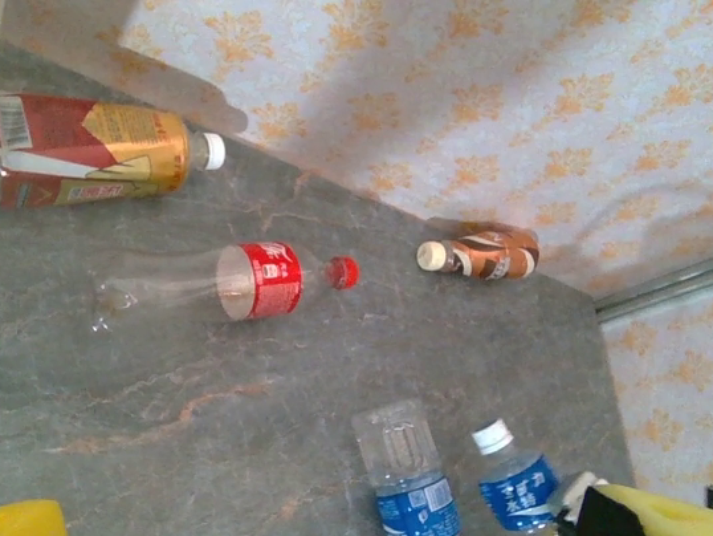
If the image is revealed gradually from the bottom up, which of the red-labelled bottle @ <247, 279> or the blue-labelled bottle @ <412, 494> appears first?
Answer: the blue-labelled bottle
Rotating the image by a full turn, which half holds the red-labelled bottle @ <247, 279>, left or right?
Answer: left
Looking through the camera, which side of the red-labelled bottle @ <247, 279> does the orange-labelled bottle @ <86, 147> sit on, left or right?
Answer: left
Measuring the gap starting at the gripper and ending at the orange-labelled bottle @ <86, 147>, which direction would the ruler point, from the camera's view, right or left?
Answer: left
